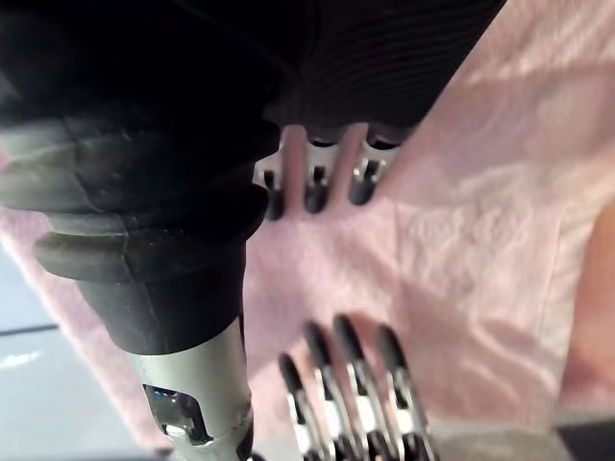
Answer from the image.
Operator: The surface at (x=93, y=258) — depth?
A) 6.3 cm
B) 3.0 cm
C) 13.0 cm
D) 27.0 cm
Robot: A)
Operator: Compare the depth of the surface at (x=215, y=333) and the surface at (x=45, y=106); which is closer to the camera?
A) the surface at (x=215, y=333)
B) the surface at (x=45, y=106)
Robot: B)
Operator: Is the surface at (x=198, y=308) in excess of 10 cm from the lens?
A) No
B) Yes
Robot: A)
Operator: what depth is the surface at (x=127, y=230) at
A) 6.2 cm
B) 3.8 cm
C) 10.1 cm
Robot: A)
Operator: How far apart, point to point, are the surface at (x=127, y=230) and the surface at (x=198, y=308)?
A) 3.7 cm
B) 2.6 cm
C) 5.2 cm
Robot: B)
